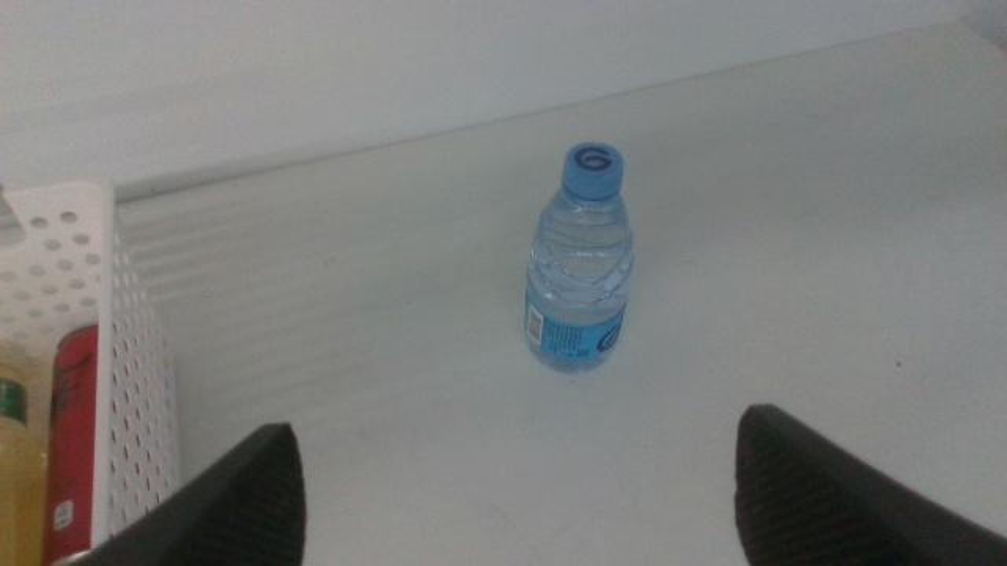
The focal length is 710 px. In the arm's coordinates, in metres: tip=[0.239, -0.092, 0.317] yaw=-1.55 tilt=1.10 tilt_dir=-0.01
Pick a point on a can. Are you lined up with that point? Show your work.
Can: pixel (71, 441)
Going straight down, the gripper lands: below the image
Offset right in the image ≈ -0.222 m
Offset up in the image ≈ 0.140 m
Image right, in the arm's axes = (cos(yaw), sin(yaw)) = (cos(-1.55), sin(-1.55)) = (0.021, -1.000)
Image up, in the arm's axes = (-sin(yaw), cos(yaw)) = (1.000, 0.021)
Move = offset right * image right + offset up * image up = -0.222 * (0.021, -1.000) + 0.140 * (1.000, 0.021) = (0.135, 0.225) m
New position = tip + move = (0.239, -0.092) + (0.135, 0.225) = (0.374, 0.133) m
Distance to move = sqrt(0.135^2 + 0.225^2) = 0.262 m
Lined up (within 0.02 m)? 0.262 >= 0.02, so no
